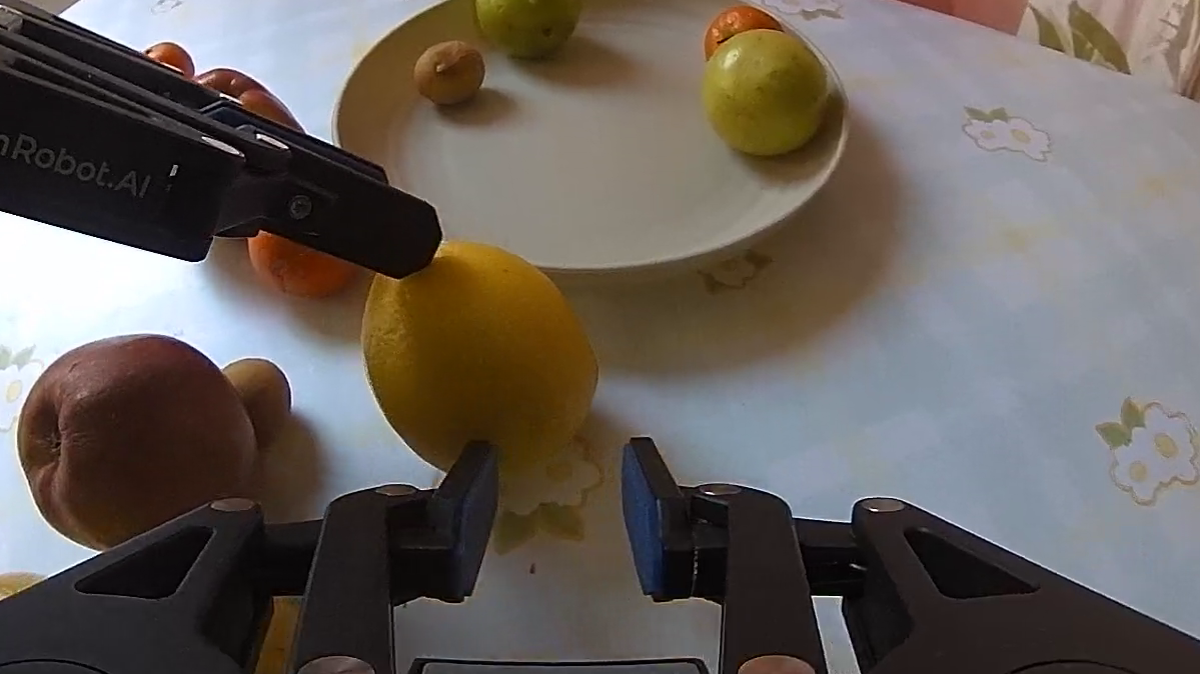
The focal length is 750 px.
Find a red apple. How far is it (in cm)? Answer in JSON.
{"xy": [133, 443], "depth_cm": 15.4}
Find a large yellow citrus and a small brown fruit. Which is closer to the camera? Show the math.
Large yellow citrus: pixel (483, 363), depth ~ 14.6 cm
Small brown fruit: pixel (448, 73), depth ~ 29.3 cm
Comparison: 14.6 < 29.3
Closer to the camera: large yellow citrus
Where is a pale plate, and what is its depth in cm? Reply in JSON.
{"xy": [614, 203], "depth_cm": 26.5}
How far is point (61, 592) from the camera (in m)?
0.06
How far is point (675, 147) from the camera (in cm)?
28.3
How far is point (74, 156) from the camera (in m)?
0.09
